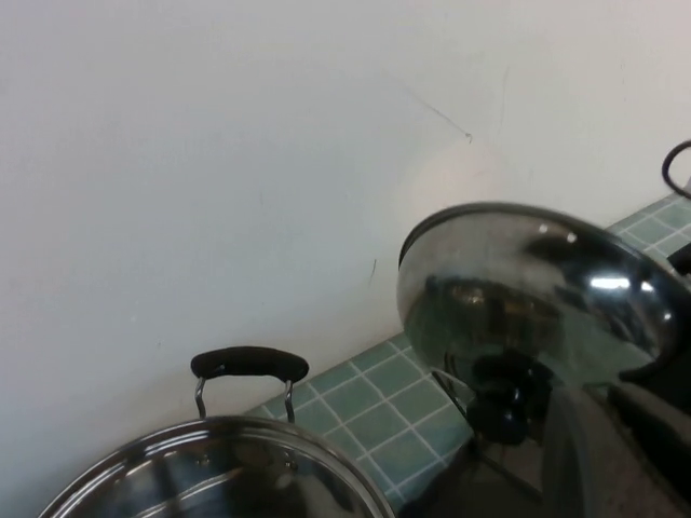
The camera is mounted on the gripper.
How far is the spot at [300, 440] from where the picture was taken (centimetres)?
46.1
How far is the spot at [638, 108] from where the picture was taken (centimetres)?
72.2
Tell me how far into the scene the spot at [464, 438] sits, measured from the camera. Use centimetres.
60.9
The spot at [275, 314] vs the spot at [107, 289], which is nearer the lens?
spot at [107, 289]
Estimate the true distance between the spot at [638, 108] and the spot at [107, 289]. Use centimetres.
58.4
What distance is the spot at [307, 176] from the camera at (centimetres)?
52.9
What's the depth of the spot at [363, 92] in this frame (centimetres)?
51.1
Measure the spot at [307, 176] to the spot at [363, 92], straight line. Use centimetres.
8.0
